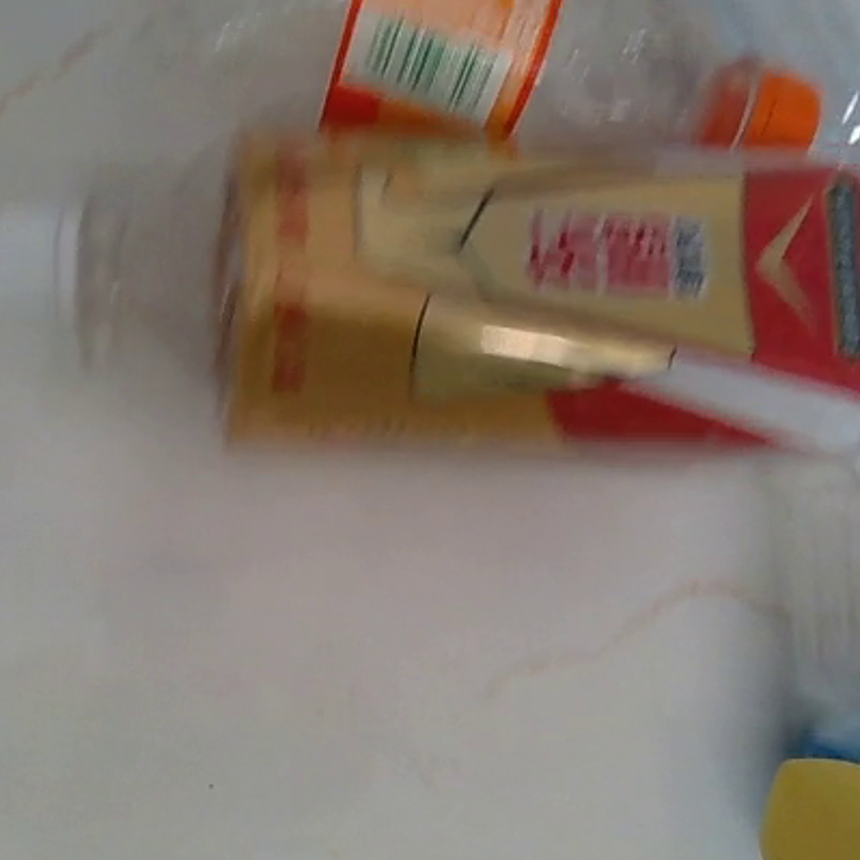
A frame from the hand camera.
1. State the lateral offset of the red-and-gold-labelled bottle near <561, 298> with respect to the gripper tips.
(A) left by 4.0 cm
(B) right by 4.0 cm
(B) right by 4.0 cm
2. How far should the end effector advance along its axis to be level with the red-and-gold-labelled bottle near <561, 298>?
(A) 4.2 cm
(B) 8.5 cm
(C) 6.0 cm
(B) 8.5 cm
